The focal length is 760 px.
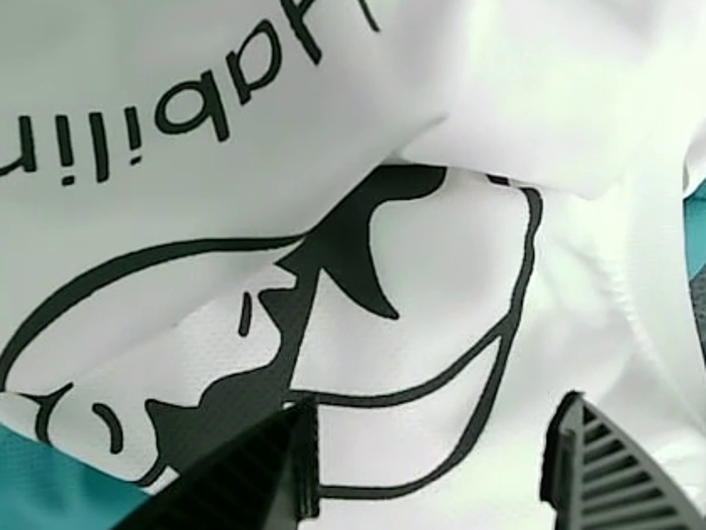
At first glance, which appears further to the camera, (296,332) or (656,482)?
(296,332)

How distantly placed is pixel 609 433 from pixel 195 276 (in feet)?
0.219

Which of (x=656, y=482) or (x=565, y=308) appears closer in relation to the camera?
(x=656, y=482)

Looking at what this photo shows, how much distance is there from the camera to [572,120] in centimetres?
12.9

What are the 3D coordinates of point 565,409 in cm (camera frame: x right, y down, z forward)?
(3.4, 2.3, 12.1)

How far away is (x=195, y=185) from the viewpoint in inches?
4.70

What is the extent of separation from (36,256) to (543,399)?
94mm

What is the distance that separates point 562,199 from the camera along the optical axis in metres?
0.148

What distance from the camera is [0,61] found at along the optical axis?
5.32 inches

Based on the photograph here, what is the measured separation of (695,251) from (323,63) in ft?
0.360

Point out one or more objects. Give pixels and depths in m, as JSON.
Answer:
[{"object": "white shirt", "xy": [328, 123], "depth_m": 0.113}]

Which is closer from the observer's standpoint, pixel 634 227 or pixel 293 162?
pixel 293 162

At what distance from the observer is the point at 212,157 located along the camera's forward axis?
4.71 inches

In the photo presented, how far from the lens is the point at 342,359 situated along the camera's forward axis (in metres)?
0.136

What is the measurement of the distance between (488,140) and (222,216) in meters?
0.044

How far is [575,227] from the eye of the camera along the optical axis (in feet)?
0.500

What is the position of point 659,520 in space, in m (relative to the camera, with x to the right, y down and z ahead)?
(0.038, 0.032, 0.094)

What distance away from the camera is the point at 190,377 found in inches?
5.46
